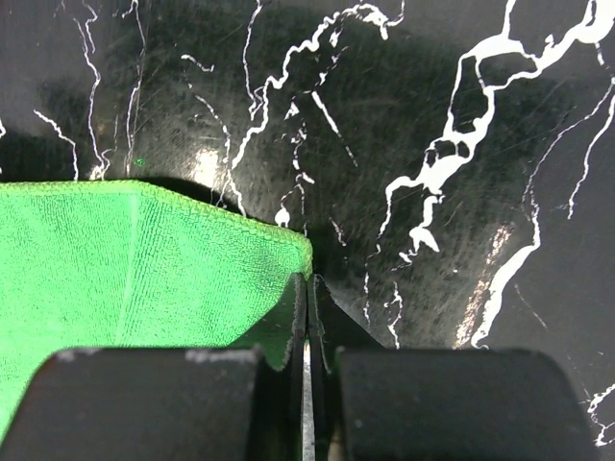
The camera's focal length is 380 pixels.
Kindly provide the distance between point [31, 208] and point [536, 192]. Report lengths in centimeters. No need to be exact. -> 21 cm.
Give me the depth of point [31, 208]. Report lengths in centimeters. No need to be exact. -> 16 cm.
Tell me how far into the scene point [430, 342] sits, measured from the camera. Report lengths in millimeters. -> 161 mm.
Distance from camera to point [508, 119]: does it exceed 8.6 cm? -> Yes.
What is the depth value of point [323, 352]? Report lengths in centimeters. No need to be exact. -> 8 cm.
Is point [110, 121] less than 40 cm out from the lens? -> Yes.
